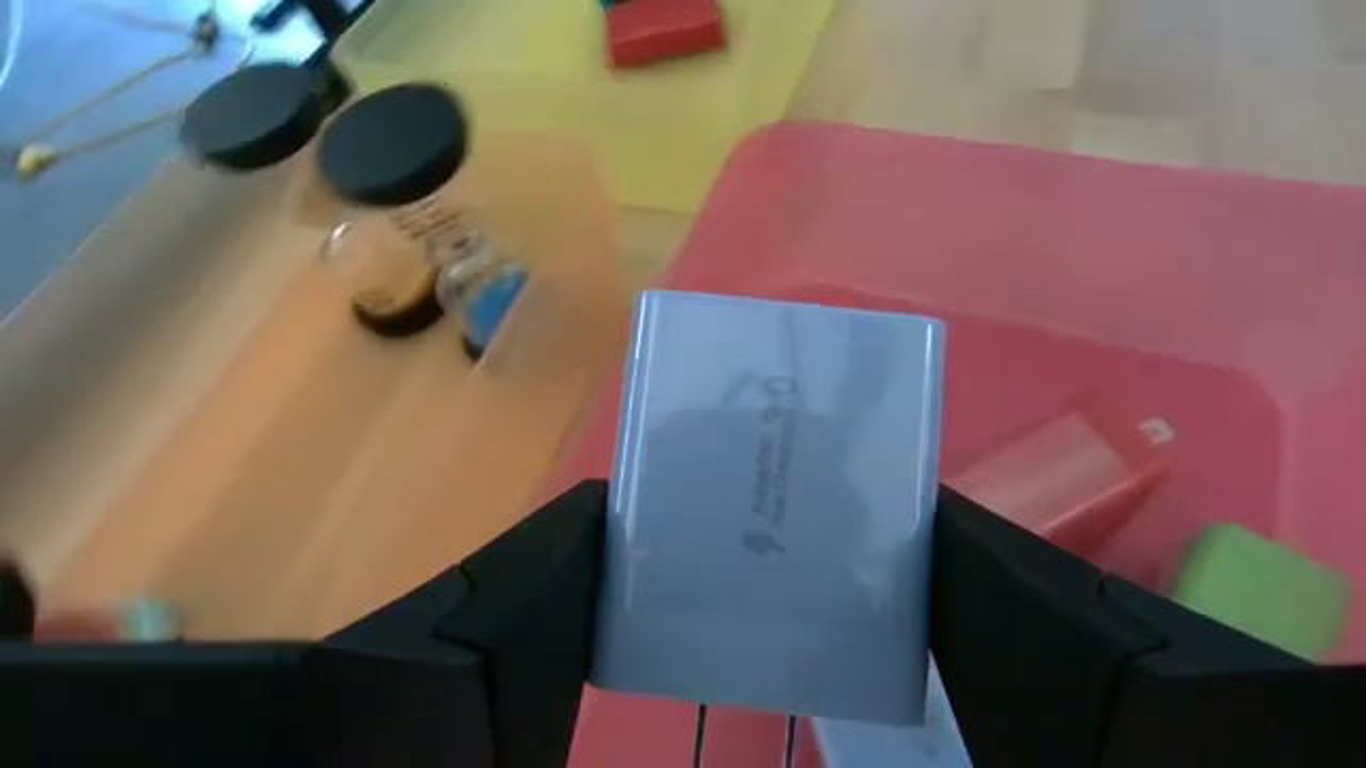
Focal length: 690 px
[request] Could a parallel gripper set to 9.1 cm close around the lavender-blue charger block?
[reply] yep
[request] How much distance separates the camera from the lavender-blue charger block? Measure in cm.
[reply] It's about 9.1 cm away.
